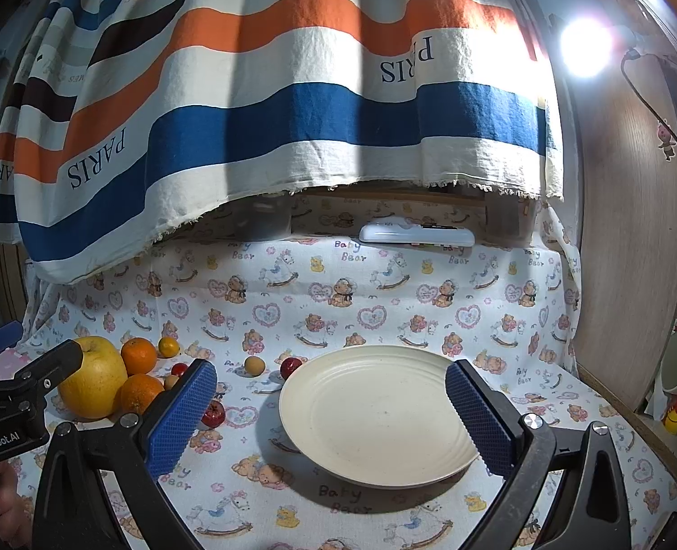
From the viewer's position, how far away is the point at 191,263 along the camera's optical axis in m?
0.322

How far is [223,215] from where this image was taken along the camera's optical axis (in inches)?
16.80

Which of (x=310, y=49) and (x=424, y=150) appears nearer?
(x=310, y=49)

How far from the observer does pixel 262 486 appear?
0.503ft

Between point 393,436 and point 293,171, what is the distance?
256 millimetres

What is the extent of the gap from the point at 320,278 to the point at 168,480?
0.267m

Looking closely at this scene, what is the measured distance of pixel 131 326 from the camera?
13.34 inches

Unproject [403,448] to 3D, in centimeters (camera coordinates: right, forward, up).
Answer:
(5.5, 19.0, -14.2)

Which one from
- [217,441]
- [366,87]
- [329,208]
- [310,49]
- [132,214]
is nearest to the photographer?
[217,441]

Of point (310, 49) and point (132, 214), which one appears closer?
point (310, 49)

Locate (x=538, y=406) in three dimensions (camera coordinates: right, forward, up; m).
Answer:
(0.235, 0.233, -0.151)

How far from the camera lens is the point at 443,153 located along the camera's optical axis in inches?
10.06

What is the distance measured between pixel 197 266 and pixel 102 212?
16.0 centimetres

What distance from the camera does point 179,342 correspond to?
338 mm

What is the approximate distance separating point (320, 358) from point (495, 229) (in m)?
0.302

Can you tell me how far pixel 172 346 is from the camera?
310mm

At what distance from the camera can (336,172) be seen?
0.265m

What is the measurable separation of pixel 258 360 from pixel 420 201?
0.351 meters

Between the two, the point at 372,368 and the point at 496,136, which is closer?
the point at 496,136

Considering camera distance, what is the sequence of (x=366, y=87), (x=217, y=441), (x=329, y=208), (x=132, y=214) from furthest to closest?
1. (x=329, y=208)
2. (x=366, y=87)
3. (x=132, y=214)
4. (x=217, y=441)

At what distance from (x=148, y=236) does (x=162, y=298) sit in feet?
0.495

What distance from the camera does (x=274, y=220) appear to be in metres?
0.338

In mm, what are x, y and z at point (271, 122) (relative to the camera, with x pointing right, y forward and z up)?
(-68, 249, 159)
